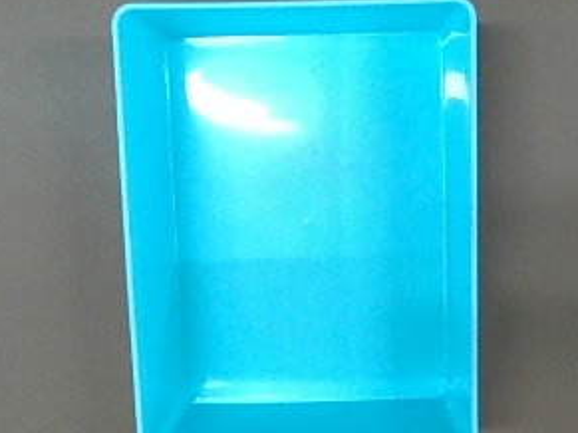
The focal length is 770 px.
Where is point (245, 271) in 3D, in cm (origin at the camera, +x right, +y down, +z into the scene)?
(-3.4, 4.5, 63.7)

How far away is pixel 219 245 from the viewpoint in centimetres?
63.6

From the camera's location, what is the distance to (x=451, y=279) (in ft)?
1.975

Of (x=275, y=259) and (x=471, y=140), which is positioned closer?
(x=471, y=140)

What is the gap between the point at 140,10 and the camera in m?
0.527

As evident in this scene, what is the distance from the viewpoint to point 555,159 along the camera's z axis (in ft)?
1.988

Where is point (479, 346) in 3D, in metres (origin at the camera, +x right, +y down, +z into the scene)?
(0.159, 0.109, 0.627)

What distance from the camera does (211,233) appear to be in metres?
0.635

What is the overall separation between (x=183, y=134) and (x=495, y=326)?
29.9 cm

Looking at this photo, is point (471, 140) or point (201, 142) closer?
point (471, 140)

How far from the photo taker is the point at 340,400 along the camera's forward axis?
641 millimetres

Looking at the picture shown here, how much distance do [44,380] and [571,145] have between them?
0.474 meters

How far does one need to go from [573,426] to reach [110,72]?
1.572 ft

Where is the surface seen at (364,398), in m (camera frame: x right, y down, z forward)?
(0.064, 0.153, 0.640)

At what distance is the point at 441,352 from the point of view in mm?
631

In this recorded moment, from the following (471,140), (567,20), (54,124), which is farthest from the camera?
(54,124)

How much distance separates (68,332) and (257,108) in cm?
24.1

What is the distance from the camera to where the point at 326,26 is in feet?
1.906

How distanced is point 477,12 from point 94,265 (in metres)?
0.369

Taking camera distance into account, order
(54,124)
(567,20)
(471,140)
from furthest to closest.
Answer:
(54,124) > (567,20) > (471,140)

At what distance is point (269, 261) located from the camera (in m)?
0.634

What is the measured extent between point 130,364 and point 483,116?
354 mm

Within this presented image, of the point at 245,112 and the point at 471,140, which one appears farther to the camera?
the point at 245,112
